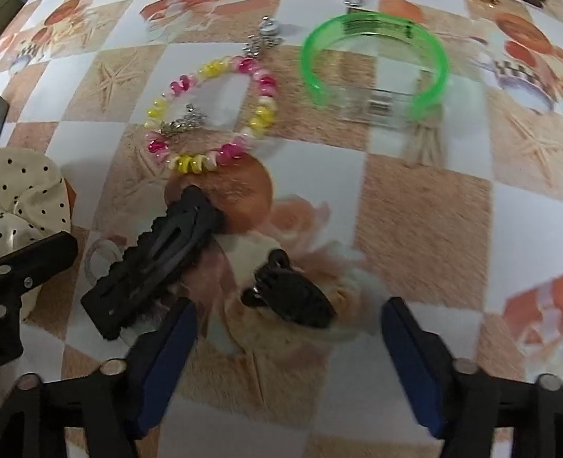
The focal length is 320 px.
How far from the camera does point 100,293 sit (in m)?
0.129

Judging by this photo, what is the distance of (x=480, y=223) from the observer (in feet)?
0.421

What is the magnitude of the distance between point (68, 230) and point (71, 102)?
0.097 metres

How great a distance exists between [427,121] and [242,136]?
3.60 inches

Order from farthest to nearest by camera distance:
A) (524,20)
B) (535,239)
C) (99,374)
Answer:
(524,20), (535,239), (99,374)

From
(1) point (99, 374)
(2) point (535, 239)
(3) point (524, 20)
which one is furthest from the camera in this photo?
(3) point (524, 20)

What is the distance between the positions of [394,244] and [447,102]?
3.32 inches

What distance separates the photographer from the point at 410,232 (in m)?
0.131

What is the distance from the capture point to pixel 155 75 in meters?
0.168

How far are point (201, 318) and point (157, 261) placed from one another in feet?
0.104

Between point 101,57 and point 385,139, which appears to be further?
point 101,57

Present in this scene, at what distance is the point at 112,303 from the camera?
0.127m

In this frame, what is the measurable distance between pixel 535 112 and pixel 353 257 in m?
0.146

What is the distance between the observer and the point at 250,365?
0.411 ft

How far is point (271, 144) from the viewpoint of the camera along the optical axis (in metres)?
0.148

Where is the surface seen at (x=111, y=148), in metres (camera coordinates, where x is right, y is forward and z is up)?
(-0.097, 0.159, 0.045)

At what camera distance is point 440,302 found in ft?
0.403

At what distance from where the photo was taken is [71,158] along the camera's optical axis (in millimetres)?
162

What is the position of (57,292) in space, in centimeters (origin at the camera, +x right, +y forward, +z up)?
(-12.4, 14.3, -3.6)

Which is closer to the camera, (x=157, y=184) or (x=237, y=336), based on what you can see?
(x=237, y=336)

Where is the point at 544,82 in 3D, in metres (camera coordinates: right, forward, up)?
(0.174, 0.141, 0.096)

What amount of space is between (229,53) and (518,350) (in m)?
0.220

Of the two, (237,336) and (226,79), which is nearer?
(237,336)
